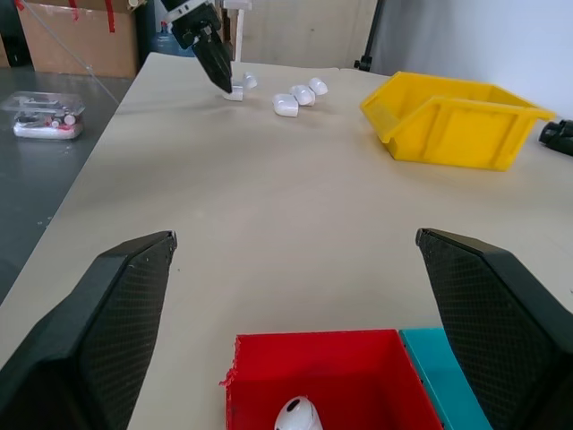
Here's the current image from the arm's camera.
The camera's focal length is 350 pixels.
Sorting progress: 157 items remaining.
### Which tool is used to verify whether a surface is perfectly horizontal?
A spirit level

### distance camera pixel column 253, row 296
Report lengths in centimetres. Number only.
21.9

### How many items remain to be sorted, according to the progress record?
There are 157 items remaining to be sorted.

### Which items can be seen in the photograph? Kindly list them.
Table, coloured containers, small white objects, gripper fingers, cardboard box

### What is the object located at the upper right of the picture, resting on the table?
A yellow plastic bin

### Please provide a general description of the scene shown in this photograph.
The photograph shows a pale tabletop viewed from between two dark gripper fingers. Open containers in yellow, red and teal are visible, along with several small white objects. Another dark robotic tool reaches in near the far edge of the table, and a cardboard box stands in the background.

### does pixel column 124, row 293 sit further than 10 centimetres away from the lens
no

